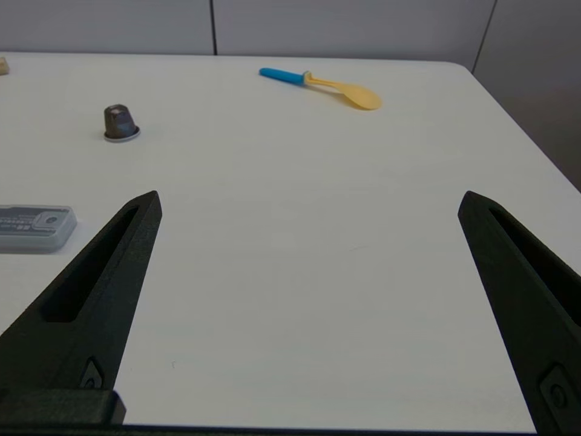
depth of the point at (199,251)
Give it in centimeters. That's 31.9 centimetres.
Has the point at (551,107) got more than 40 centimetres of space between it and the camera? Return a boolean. True
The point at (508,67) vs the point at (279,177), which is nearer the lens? Looks like the point at (279,177).
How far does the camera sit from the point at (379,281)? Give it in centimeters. The point at (379,281) sits about 30.3 centimetres away.
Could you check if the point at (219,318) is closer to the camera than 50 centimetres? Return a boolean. True
